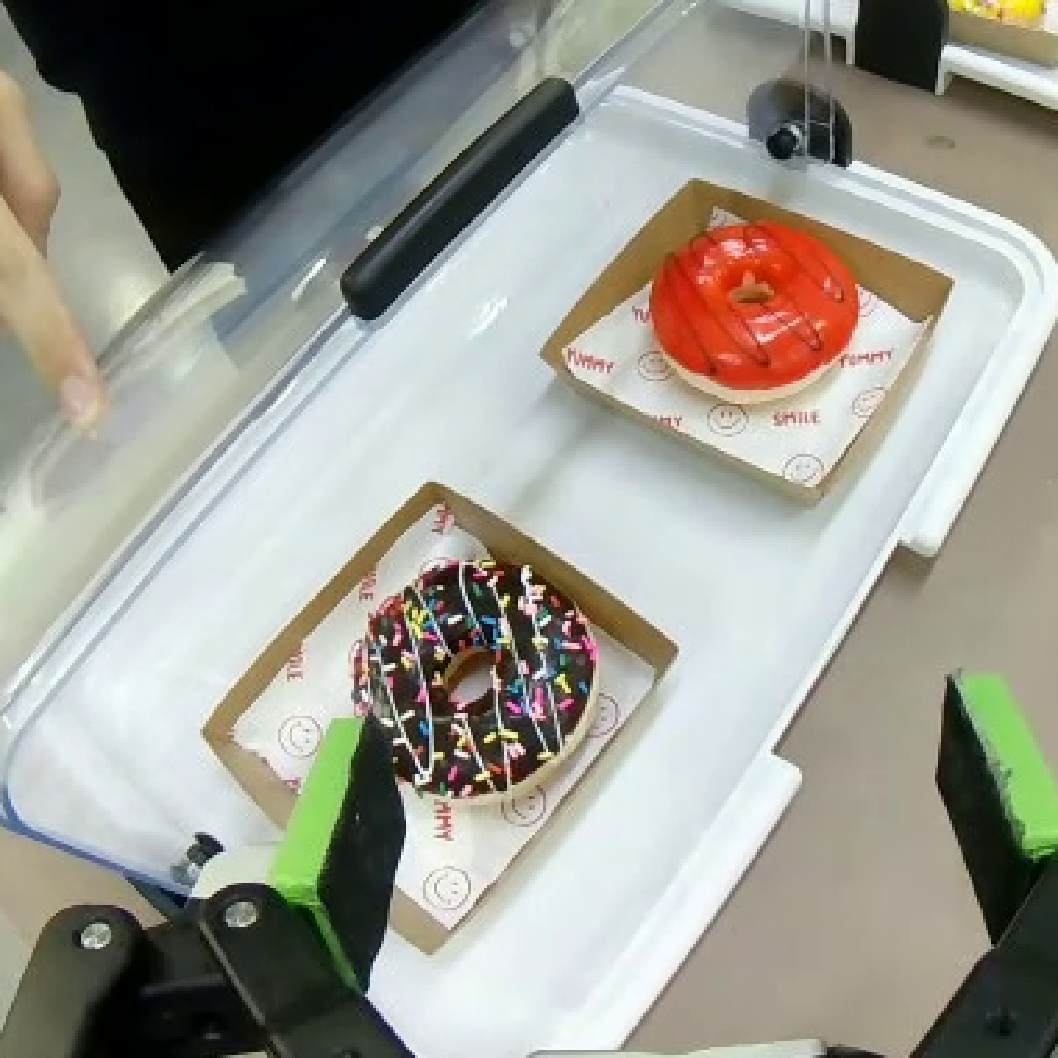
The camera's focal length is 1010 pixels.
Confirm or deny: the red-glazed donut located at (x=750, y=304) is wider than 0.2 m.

No

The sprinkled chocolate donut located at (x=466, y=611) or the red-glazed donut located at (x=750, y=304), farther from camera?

The red-glazed donut

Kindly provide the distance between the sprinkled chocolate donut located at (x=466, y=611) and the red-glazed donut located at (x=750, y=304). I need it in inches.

7.1 in

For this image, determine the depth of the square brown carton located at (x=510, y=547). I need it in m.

0.400 m

